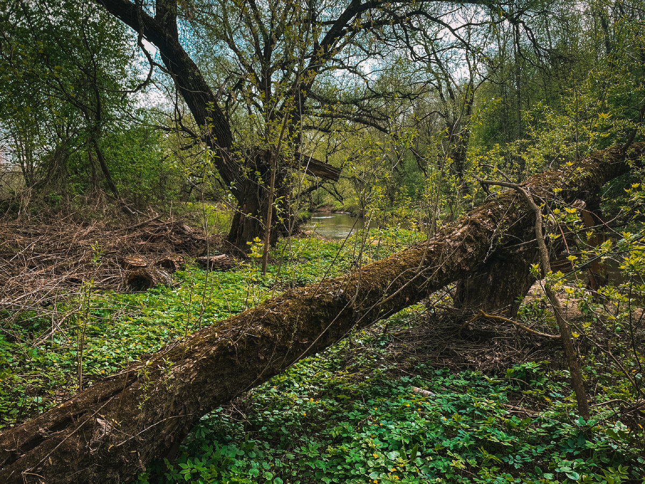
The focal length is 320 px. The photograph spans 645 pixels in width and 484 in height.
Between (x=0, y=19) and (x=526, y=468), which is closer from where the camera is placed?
(x=526, y=468)

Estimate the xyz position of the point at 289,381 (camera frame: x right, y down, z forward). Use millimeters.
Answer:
(-339, 1454, 3350)

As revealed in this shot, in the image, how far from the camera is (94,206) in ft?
25.6

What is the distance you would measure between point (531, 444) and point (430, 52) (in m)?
7.06

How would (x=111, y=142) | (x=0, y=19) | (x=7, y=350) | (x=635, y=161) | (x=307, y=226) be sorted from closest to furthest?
1. (x=7, y=350)
2. (x=635, y=161)
3. (x=0, y=19)
4. (x=111, y=142)
5. (x=307, y=226)

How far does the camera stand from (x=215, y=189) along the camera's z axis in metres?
5.85

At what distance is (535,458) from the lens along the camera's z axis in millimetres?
2156

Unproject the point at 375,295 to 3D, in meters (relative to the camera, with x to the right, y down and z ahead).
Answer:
(0.52, 0.53, 3.17)

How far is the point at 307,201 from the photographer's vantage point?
1171 centimetres

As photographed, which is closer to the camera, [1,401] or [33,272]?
[1,401]

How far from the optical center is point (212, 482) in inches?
79.6

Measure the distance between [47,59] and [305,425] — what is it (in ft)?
33.1

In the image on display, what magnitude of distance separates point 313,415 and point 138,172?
11.1 metres

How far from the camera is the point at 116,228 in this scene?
752cm

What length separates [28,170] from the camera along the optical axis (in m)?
8.28

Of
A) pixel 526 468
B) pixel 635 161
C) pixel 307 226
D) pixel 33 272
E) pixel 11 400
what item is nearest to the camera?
pixel 526 468

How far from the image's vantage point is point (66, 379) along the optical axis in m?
2.85

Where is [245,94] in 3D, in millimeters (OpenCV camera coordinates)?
(-1327, -2538, 5527)

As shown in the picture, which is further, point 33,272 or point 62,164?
point 62,164

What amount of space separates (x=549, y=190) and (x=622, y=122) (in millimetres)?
2257

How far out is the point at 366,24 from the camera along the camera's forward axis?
9.12m

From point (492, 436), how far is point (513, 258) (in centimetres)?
248

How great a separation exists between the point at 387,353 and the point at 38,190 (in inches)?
347
